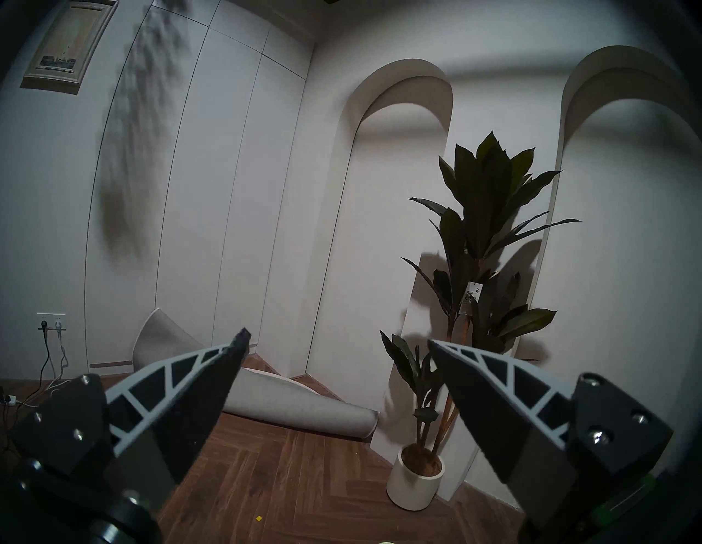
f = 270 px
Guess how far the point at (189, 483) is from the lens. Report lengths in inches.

35.5 inches

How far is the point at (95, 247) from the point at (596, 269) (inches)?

94.6 inches

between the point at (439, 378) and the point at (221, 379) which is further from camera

the point at (439, 378)

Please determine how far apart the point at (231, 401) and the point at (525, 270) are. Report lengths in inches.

61.8 inches

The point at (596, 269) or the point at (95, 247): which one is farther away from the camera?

the point at (95, 247)

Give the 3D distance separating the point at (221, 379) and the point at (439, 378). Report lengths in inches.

35.8 inches

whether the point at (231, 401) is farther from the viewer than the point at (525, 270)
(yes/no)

yes

